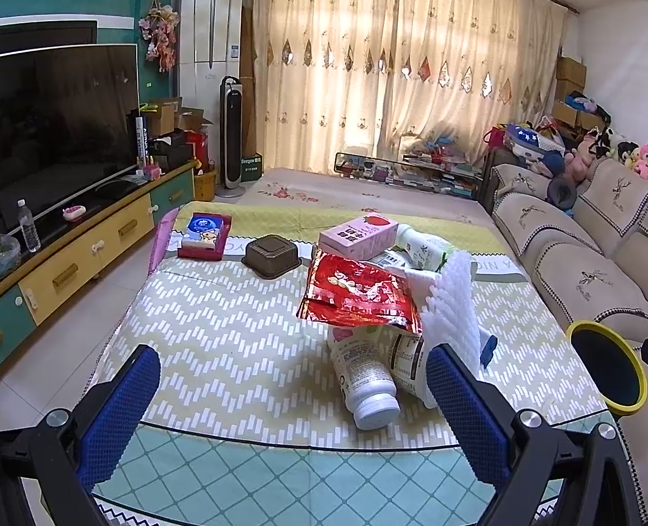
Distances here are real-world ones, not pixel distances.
The segment joining pixel (146, 206) and pixel (174, 476) has a length of 1.777 m.
The camera's distance to pixel (146, 206) comes out to 1.655 m.
The camera sees pixel (195, 440) at a depth of 0.234 m.
